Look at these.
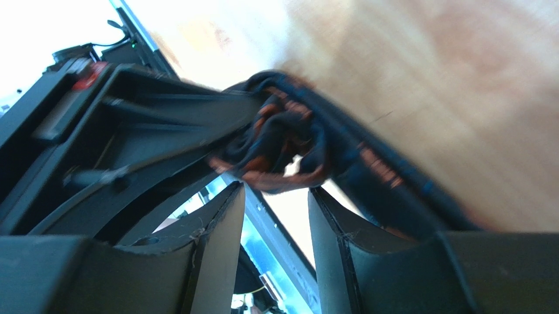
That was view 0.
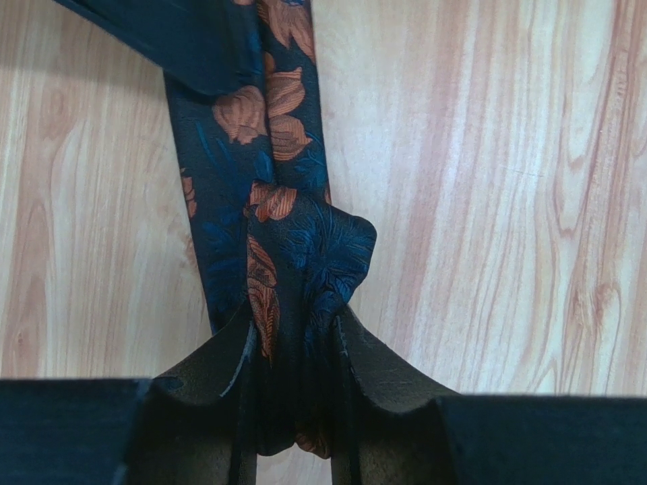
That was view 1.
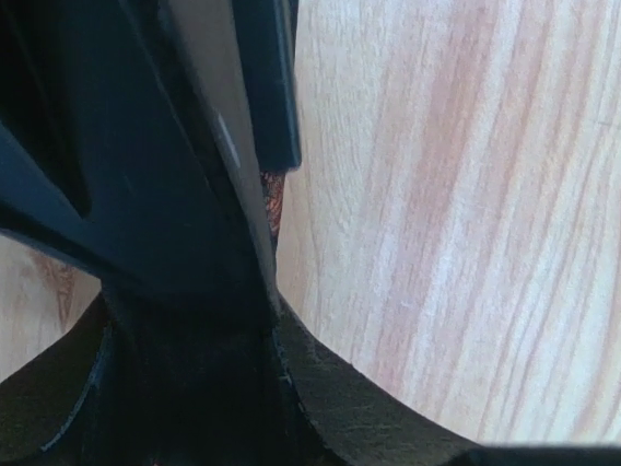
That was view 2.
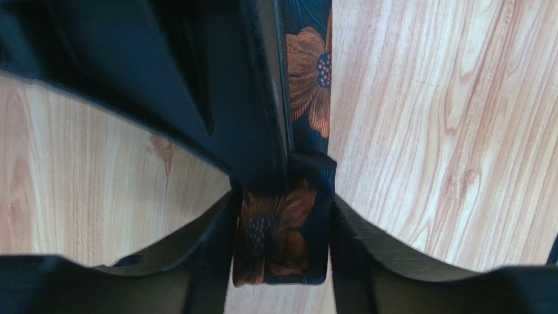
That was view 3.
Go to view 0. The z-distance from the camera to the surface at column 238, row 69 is 191 mm.
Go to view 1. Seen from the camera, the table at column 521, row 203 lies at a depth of 159 mm.
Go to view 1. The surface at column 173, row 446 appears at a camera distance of 37 mm.
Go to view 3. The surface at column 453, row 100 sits 148 mm from the camera.
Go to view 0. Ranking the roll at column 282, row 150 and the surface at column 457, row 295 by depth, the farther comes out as the roll at column 282, row 150.
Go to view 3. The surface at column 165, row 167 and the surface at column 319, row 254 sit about 78 mm from each other.
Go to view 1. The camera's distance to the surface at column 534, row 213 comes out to 159 mm.
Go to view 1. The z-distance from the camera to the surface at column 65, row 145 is 155 mm.
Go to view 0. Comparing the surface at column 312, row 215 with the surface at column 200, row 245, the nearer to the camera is the surface at column 200, row 245.
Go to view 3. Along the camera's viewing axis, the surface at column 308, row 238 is 118 mm out.
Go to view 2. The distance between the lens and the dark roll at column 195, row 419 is 117 mm.
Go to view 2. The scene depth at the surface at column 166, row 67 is 63 mm.
